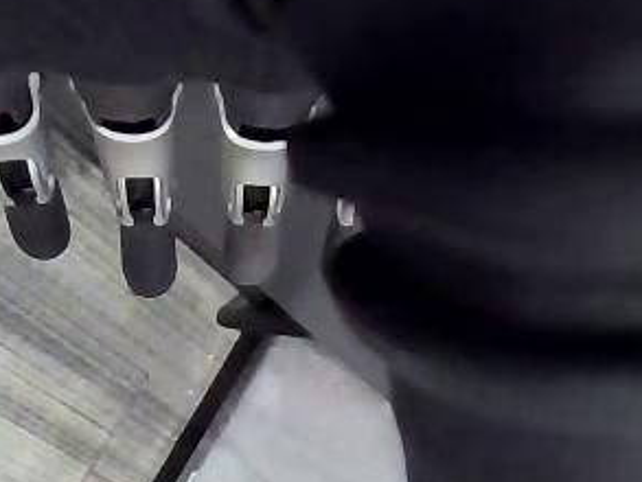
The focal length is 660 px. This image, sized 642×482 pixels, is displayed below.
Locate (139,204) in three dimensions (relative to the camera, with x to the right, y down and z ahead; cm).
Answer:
(-4.3, -0.8, 15.6)

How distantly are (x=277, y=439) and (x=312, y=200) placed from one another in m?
0.310

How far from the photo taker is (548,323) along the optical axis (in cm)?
5.7

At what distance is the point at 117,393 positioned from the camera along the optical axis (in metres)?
0.650

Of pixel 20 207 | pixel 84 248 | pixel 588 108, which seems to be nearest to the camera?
pixel 588 108

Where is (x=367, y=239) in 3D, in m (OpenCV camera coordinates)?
(0.004, 0.000, 0.069)

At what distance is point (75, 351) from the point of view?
2.043 ft

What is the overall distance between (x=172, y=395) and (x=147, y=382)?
0.112 feet

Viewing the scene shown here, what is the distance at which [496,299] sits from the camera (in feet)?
0.193

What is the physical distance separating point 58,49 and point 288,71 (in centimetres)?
2.9

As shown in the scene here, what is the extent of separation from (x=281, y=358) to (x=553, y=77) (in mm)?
641

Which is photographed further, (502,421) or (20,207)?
(20,207)

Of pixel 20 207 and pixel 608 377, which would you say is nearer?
pixel 608 377

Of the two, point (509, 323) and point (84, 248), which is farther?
point (84, 248)

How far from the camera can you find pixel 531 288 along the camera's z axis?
5.7 centimetres

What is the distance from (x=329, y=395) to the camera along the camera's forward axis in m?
0.590

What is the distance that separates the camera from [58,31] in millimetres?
78

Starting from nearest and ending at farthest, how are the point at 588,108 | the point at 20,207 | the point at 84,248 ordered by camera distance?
the point at 588,108
the point at 20,207
the point at 84,248

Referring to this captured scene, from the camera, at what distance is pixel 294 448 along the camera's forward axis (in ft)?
1.887

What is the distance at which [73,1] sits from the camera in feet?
0.243

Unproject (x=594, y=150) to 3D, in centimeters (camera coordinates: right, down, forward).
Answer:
(1.8, -0.6, 4.9)
